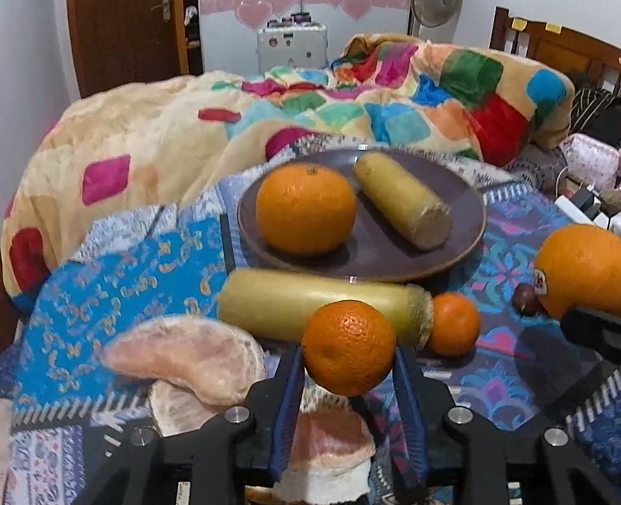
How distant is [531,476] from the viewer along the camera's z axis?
0.051 meters

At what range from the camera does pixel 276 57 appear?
144.8 cm

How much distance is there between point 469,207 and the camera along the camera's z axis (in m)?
0.236

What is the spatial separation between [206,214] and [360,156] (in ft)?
0.664

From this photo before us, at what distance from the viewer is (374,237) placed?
0.769 feet

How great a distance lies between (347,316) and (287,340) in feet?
0.220

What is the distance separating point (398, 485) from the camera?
0.112m

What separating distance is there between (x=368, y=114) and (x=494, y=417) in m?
0.516

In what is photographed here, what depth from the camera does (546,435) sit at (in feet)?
0.178

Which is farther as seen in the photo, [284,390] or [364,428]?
[364,428]

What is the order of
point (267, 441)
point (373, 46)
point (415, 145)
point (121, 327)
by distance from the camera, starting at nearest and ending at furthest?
point (267, 441)
point (121, 327)
point (415, 145)
point (373, 46)

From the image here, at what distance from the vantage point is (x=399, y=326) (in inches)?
5.96

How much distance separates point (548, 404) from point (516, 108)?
601 millimetres

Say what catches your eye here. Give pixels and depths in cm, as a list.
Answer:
- round dark brown plate [465,227]: 22.1 cm
- rumpled multicoloured quilt [402,105]: 58.2 cm
- small dark reddish fruit [527,297]: 17.2 cm
- patterned blue tablecloth [100,280]: 22.5 cm

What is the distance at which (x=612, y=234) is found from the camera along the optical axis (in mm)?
108

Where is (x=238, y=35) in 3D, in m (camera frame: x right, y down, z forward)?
(-0.468, -1.289, 1.586)

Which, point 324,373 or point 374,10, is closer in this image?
point 324,373

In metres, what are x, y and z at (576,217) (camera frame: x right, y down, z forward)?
(0.554, -0.085, 0.510)
